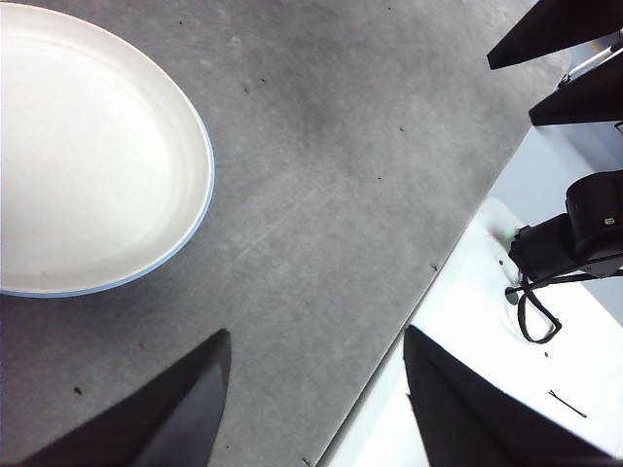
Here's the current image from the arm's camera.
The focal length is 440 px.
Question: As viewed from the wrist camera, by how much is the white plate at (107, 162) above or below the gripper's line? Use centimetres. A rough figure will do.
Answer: 1 centimetre up

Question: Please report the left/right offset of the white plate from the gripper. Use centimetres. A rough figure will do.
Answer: 15 centimetres to the left

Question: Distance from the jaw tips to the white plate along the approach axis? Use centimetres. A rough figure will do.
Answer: 20 centimetres

